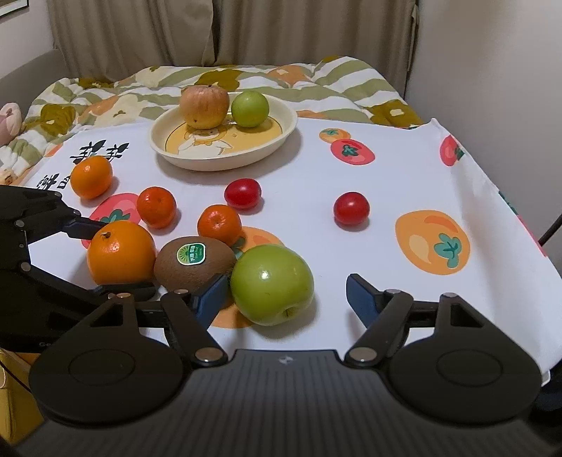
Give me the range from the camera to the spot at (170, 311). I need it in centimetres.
Looking through the camera, the spot at (170, 311) is about 8.0 cm away.
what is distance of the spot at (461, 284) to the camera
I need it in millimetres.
Relative to the camera, the spot at (461, 284) sits at a depth of 195 mm.
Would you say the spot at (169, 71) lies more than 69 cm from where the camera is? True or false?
True
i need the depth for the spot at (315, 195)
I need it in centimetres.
The camera is separated from the spot at (315, 195) by 27.0 cm.
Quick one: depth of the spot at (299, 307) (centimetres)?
Measured from the camera, the spot at (299, 307) is 13.8 cm away.
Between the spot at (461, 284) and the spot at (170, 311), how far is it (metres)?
The estimated distance from the spot at (461, 284) to the spot at (170, 311) is 0.235 m.
